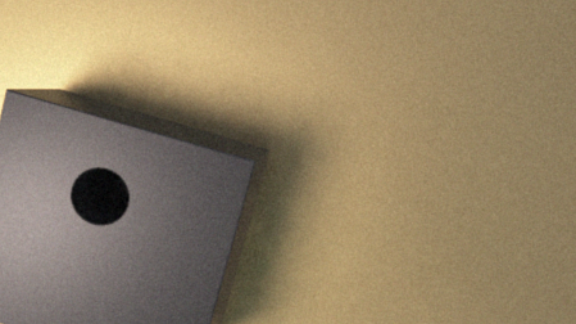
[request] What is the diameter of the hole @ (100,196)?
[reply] 2 centimeters.
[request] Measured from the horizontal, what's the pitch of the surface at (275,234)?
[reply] 0 degrees.
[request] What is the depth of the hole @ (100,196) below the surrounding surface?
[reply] 3 centimeters.
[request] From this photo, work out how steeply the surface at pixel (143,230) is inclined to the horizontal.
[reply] 0 degrees.
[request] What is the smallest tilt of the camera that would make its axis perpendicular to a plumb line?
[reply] 82 degrees.
